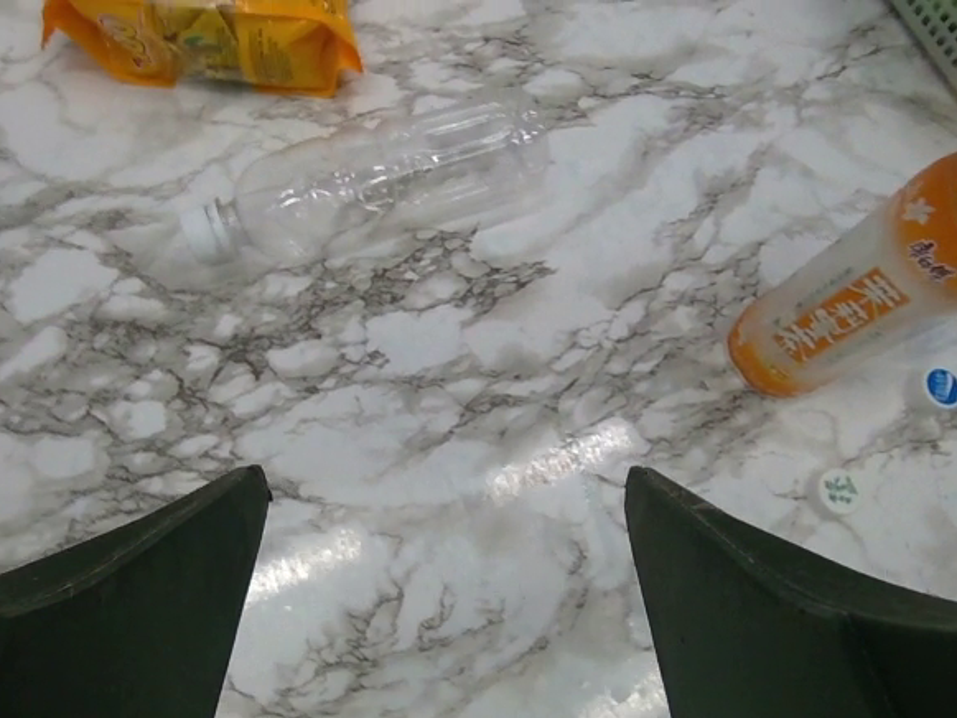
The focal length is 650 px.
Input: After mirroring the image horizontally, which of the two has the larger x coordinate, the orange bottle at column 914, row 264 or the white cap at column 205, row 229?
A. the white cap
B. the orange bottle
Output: A.
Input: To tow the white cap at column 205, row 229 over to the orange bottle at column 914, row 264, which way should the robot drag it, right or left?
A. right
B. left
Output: A.
